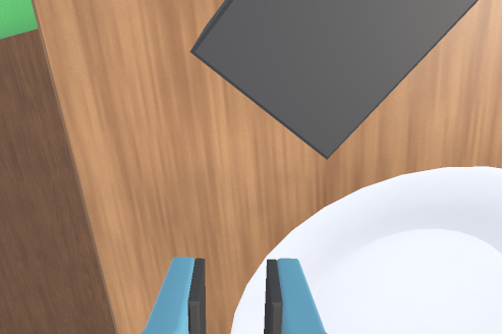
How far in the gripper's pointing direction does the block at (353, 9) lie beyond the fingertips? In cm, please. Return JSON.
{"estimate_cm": 2.3}
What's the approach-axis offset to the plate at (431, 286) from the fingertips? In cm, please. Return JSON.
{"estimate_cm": 8.1}
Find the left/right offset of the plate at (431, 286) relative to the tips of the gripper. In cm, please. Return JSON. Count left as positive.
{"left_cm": -8.7}
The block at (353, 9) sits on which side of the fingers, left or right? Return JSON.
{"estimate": "right"}
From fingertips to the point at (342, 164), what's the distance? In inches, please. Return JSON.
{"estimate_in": 3.6}
